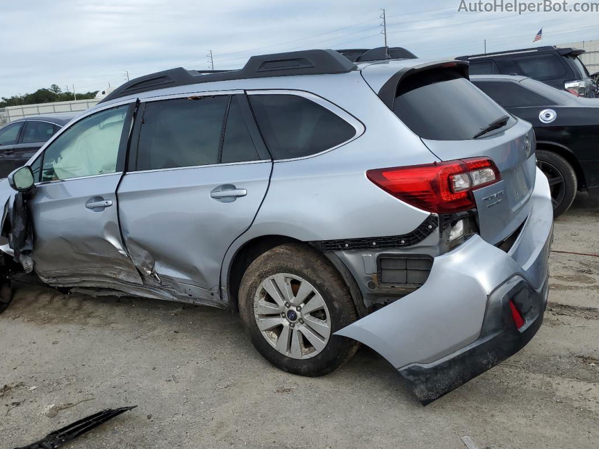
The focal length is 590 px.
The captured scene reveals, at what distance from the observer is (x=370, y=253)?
3.04 meters

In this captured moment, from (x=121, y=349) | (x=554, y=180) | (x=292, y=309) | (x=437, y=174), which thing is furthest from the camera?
(x=554, y=180)

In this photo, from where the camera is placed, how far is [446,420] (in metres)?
3.01

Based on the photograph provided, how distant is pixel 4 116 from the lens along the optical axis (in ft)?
142

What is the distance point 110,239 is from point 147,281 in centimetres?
39

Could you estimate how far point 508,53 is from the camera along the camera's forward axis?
10.4 meters

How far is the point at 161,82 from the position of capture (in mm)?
4077

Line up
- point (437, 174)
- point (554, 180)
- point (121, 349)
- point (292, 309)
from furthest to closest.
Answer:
1. point (554, 180)
2. point (121, 349)
3. point (292, 309)
4. point (437, 174)

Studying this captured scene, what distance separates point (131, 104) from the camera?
414 cm

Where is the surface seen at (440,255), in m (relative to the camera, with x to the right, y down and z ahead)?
(0.69, 0.15, 2.91)

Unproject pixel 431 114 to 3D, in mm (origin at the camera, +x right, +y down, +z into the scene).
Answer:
(707, -590, 3213)

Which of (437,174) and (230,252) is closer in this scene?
(437,174)

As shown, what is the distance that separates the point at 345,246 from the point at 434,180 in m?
0.56

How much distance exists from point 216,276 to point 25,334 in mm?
1921

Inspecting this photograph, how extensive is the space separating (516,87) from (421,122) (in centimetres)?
436

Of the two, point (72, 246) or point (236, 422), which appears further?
point (72, 246)

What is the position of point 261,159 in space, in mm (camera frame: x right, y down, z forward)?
(-221, -381, 3442)

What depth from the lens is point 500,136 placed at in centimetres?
340

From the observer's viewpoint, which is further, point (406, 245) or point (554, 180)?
point (554, 180)

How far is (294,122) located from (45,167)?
2279 millimetres

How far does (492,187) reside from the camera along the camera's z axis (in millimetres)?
3081

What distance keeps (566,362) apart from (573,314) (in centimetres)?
78

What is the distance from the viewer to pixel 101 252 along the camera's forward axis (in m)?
4.25
